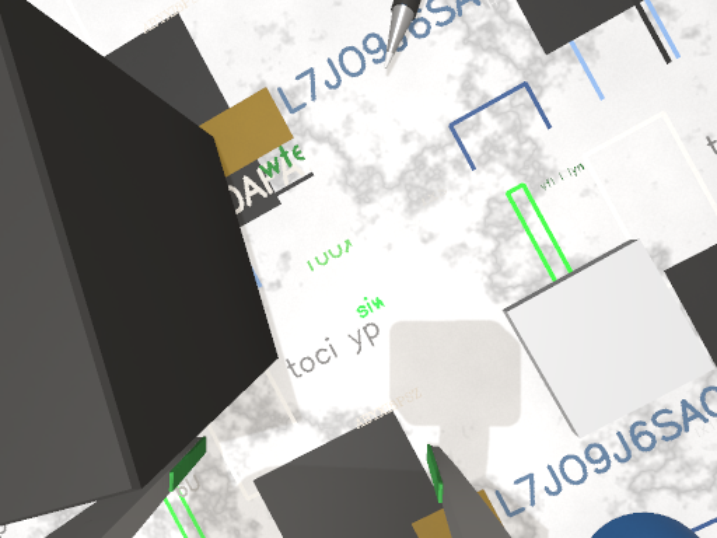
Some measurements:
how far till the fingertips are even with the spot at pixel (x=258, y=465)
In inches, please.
Estimated 0.2 in.
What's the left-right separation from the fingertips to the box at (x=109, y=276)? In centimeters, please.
Roughly 2.6 cm to the left for the box at (x=109, y=276).
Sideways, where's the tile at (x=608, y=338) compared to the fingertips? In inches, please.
Roughly 3.8 in to the right for the tile at (x=608, y=338).
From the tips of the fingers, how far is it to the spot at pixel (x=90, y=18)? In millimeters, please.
The spot at pixel (x=90, y=18) is 175 mm away.
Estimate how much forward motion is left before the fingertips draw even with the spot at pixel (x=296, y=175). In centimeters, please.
0.5 cm more.
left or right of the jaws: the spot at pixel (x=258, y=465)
left
